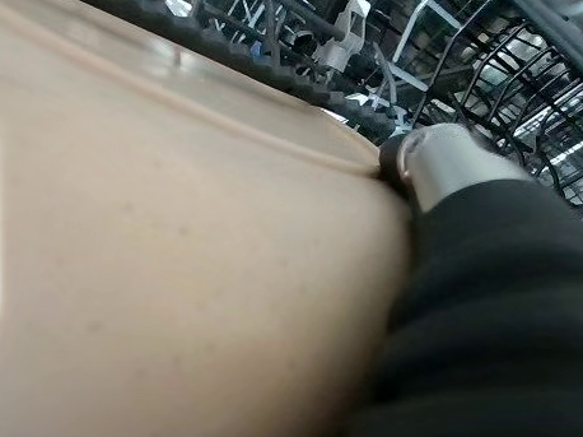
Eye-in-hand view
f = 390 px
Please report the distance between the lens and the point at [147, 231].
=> 0.056 meters from the camera.
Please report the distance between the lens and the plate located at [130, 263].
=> 0.054 meters from the camera.
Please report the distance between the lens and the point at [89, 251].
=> 0.053 meters from the camera.
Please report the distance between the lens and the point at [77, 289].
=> 0.052 meters from the camera.
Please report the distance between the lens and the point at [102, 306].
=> 0.053 meters from the camera.
